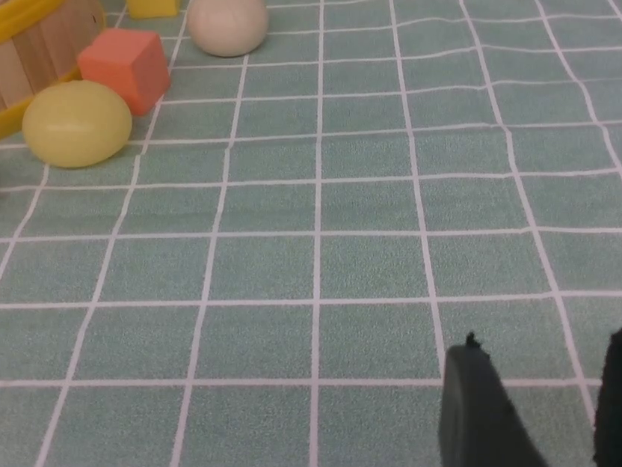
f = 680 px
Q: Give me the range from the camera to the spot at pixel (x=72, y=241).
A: The depth is 34.8 centimeters.
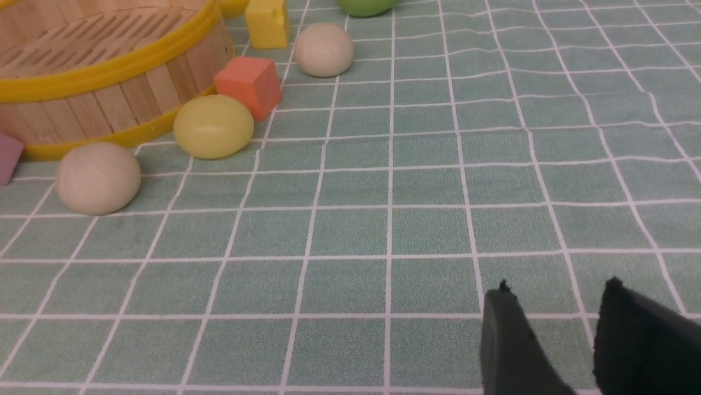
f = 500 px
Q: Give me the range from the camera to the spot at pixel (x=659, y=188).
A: The depth is 29.7 centimeters.
